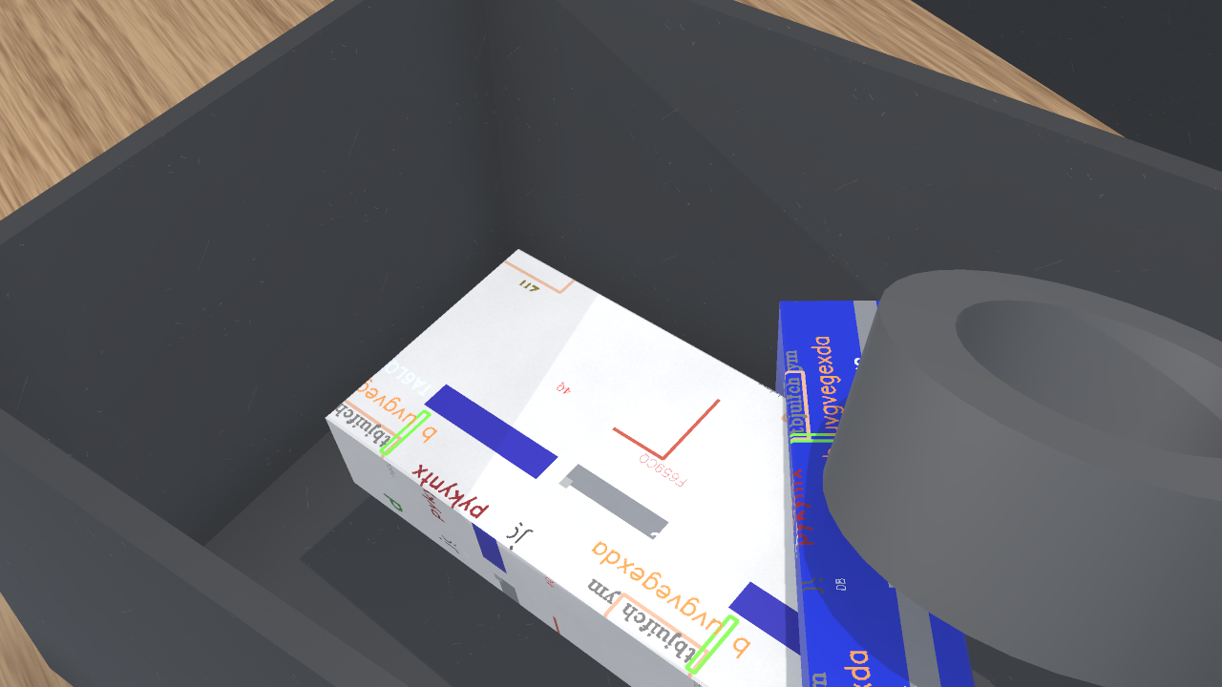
Could you check if the box seen at 593,477 is closer to the camera than 180 millimeters?
(A) No
(B) Yes
A
The point at 282,501 — depth?
(A) 740 millimeters
(B) 505 millimeters
(C) 1084 millimeters
B
What's the z-distance of the point at 646,609 from the camera?
(A) 153 millimeters
(B) 349 millimeters
(C) 231 millimeters
(D) 528 millimeters
B
Camera-wise, the point at 707,504 or the point at 751,84, which is closer?
(A) the point at 751,84
(B) the point at 707,504
B
In the actual world, the point at 759,390 is how far from the box seen at 593,477?
(A) 26 millimeters
(B) 57 millimeters
B
Give the depth of the point at 759,390 relative to the camera.
(A) 195 millimeters
(B) 393 millimeters
B
What's the distance between the point at 646,609 and the point at 992,170?
(A) 174 millimeters
(B) 113 millimeters
(C) 74 millimeters
A
